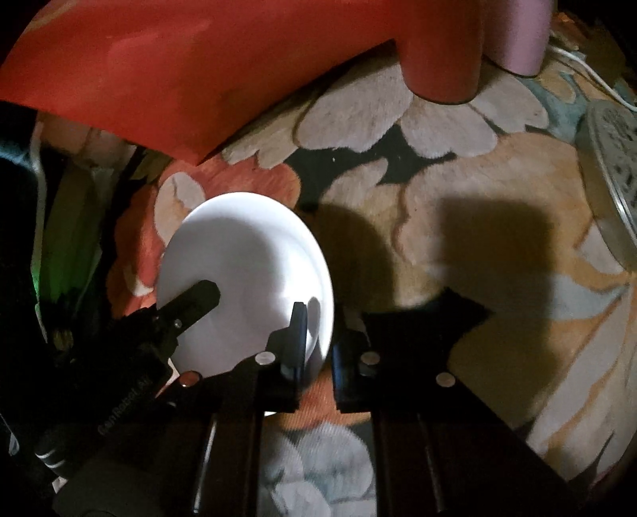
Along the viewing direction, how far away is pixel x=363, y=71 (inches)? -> 6.5 in
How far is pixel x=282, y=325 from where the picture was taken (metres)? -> 0.143 m
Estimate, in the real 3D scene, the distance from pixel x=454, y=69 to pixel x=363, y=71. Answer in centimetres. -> 8.7 cm
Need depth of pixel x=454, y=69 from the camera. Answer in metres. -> 0.105 m
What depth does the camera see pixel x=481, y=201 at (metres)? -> 0.121 m
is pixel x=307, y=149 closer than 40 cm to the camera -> yes
